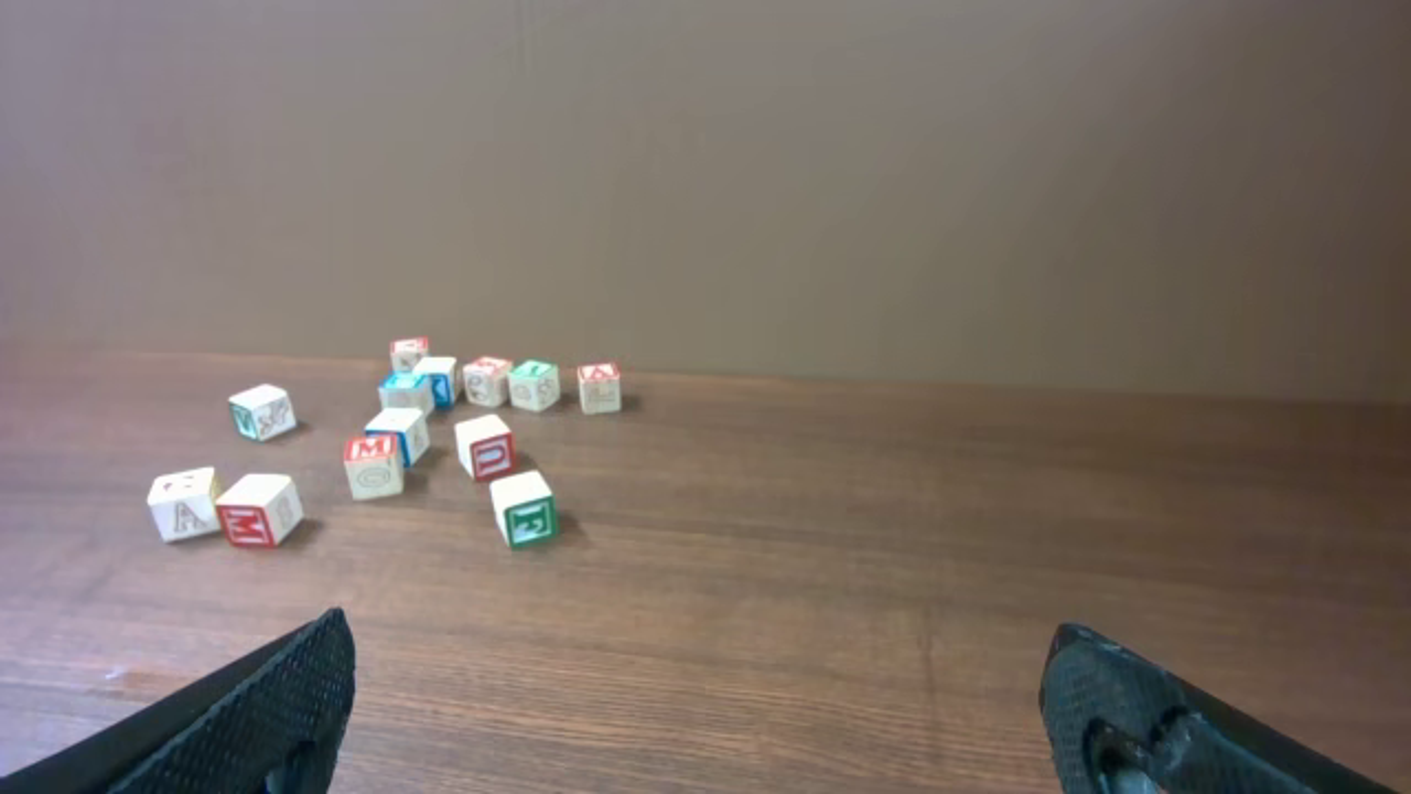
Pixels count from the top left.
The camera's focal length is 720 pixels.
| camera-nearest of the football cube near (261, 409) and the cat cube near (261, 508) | The cat cube. |
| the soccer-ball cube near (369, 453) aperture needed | 3 centimetres. |
